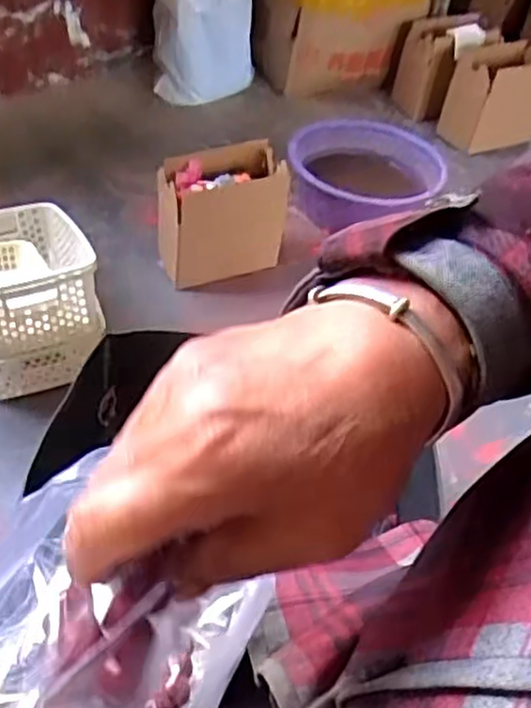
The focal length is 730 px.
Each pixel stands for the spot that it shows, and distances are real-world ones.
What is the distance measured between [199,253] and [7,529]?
0.561 m

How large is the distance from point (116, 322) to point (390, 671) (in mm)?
969

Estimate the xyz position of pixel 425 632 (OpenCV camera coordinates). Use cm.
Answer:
(5.4, 9.5, 24.5)

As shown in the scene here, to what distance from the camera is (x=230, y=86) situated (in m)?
1.797

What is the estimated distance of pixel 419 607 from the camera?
266 mm

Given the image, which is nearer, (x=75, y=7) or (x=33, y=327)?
(x=33, y=327)

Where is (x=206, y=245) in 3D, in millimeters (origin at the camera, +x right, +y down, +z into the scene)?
(-101, -177, 1222)

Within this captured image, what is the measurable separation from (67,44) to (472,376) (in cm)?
171.1

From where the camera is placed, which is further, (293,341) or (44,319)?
(44,319)

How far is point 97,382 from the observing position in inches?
35.95

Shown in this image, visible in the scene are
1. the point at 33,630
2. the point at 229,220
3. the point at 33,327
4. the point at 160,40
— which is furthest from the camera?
the point at 160,40

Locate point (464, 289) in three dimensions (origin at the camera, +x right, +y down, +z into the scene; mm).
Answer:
(64, -20, 243)

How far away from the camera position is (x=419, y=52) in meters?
1.751

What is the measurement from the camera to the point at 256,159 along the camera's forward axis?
1.241 m

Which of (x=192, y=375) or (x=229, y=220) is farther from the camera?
(x=229, y=220)

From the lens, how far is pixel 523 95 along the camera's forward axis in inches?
65.89

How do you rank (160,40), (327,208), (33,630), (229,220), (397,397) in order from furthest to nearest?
1. (160,40)
2. (327,208)
3. (229,220)
4. (33,630)
5. (397,397)

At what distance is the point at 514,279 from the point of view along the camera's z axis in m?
0.258

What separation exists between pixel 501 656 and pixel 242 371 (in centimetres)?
10.9

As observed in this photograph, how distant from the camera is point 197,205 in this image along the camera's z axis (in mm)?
1172

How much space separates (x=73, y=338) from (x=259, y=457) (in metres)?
0.843

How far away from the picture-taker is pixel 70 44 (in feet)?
5.596

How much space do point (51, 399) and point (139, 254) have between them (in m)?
0.346
